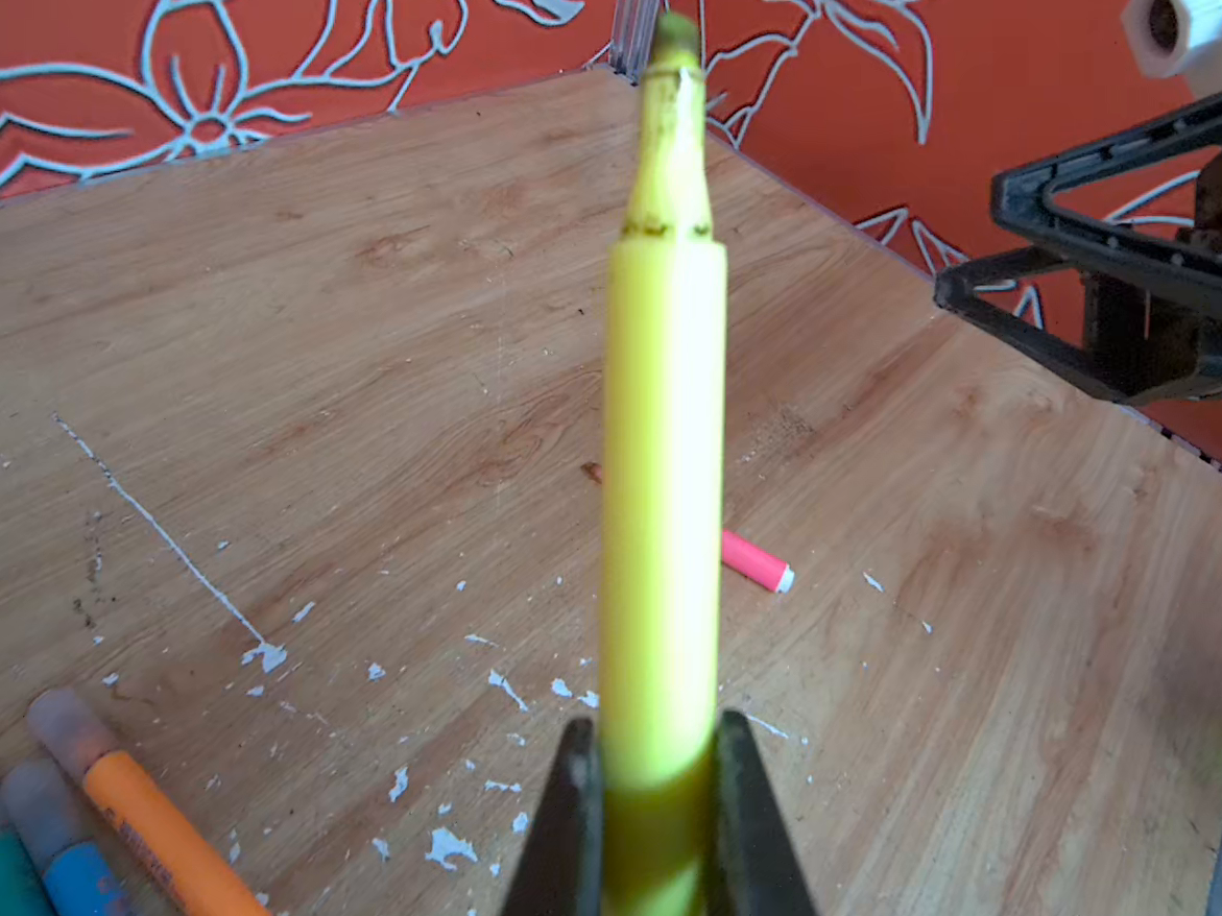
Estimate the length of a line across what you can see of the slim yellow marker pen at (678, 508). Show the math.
Physical size ≈ 1.4 cm
Edges: (603, 507), (720, 510)
Size in the image = √((720 − 603)² + (510 − 507)²) = 117 px
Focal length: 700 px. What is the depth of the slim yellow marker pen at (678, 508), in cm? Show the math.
Distance from the camera = focal length × physical size ÷ size in the image = 700 × 1.4 ÷ 117 = 8.4 cm
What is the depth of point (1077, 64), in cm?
55.4
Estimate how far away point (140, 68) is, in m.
0.497
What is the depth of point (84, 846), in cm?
23.7
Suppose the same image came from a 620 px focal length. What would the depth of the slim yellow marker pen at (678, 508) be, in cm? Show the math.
Distance from the camera = focal length × physical size ÷ size in the image = 620 × 1.4 ÷ 117 = 7.4 cm
